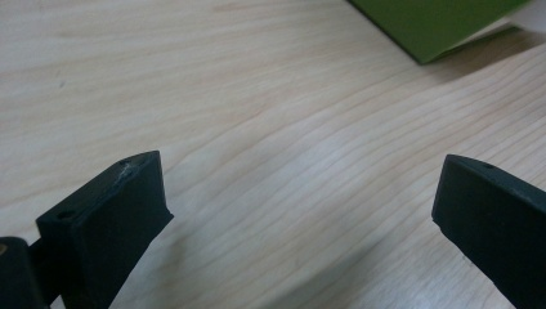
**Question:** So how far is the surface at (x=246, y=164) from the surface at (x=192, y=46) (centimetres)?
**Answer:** 8.4

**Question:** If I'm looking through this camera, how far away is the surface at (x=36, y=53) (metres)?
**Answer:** 0.145

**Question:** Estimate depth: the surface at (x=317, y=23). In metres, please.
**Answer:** 0.187

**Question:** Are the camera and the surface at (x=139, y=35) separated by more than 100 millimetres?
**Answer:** yes

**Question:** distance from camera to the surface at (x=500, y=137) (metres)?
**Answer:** 0.151

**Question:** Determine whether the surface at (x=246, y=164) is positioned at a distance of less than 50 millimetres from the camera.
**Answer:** no

